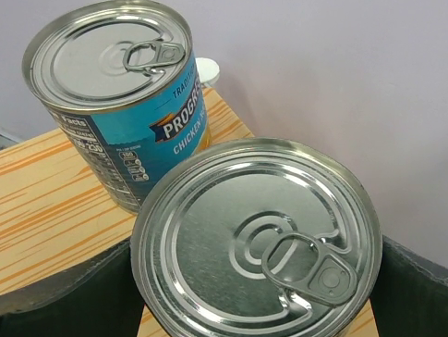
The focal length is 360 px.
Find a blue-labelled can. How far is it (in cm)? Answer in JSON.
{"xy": [117, 98], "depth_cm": 17.3}
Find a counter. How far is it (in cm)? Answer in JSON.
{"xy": [30, 218], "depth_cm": 25.6}
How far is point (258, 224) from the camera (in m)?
0.122
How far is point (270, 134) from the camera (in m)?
0.417
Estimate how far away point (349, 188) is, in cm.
12.6
